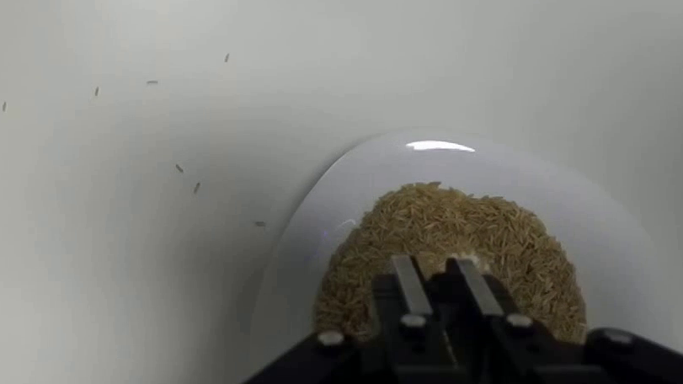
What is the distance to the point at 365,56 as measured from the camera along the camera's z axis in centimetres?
42.1

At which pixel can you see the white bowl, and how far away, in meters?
(549, 175), 0.361 meters

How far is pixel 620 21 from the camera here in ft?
1.429

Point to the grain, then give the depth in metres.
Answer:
(432, 213), 0.350 metres

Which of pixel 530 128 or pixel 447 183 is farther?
pixel 530 128

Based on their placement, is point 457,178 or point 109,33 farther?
point 109,33

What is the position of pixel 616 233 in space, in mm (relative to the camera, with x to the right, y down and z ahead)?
(170, 26, 363)

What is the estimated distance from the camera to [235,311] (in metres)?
0.342

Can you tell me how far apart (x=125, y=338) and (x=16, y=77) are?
0.212 meters

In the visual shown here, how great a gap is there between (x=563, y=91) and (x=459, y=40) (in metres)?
0.081

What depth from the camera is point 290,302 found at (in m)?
0.338

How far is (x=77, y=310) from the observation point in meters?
0.340

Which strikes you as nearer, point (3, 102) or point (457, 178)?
point (457, 178)

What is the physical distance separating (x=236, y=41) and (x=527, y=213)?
0.236m

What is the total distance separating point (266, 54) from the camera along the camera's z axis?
0.420 metres

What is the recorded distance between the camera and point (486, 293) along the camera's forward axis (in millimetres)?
143

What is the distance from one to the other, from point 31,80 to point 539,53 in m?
0.361

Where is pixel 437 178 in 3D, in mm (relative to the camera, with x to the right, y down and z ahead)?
(58, -7, 354)

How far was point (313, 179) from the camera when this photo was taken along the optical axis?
0.379 m
